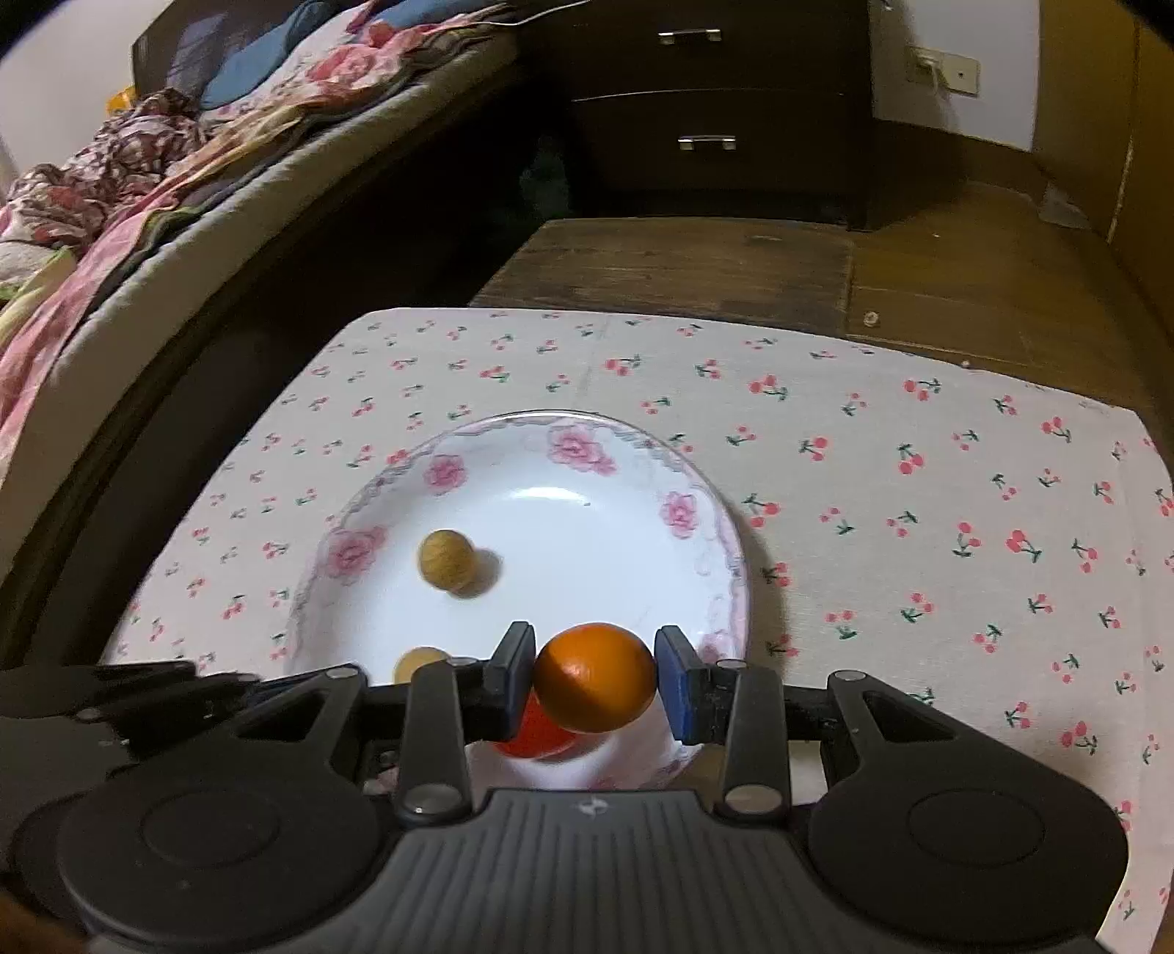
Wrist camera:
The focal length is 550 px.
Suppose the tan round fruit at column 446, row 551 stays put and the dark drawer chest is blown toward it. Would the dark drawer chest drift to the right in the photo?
no
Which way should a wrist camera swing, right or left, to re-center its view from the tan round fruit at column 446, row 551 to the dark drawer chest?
right
